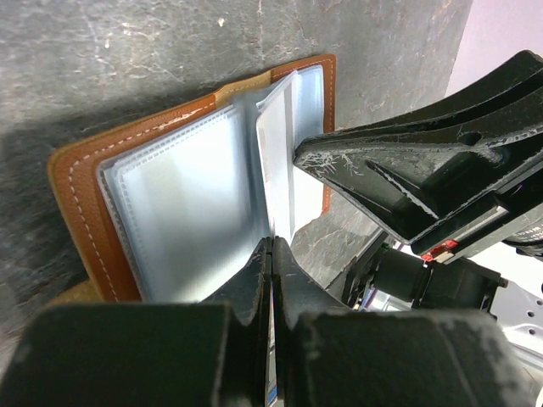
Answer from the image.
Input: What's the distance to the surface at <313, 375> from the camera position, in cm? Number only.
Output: 3.0
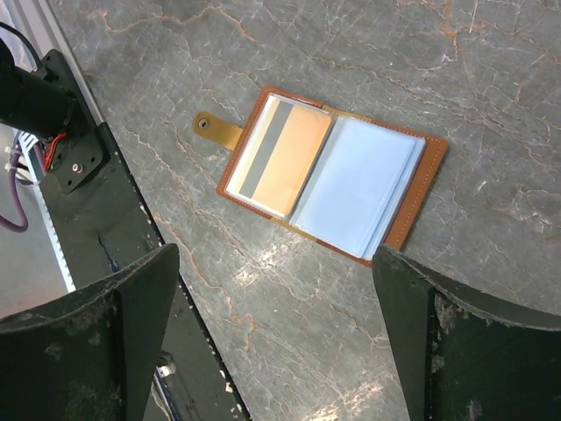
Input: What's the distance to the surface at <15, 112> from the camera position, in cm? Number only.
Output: 34.4
